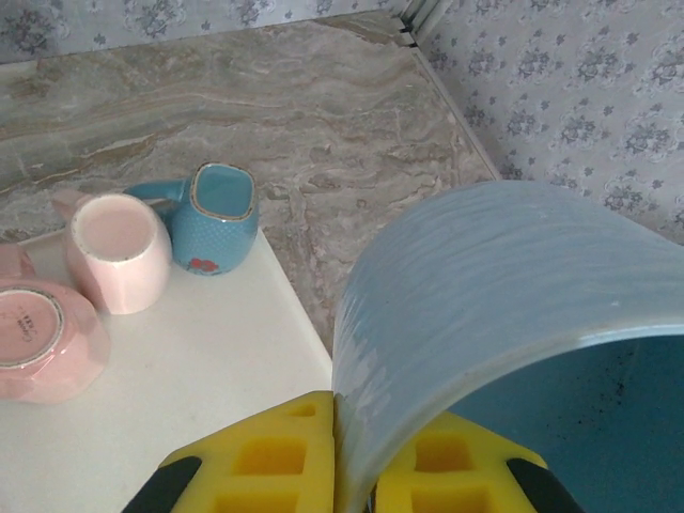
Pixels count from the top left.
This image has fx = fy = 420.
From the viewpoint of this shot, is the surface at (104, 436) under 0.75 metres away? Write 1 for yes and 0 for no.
1
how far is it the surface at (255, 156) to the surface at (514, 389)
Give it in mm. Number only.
410
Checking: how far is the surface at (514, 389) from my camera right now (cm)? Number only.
12.4
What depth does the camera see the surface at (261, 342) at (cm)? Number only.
40.6
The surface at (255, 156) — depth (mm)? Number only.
472
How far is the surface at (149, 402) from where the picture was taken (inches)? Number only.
13.8
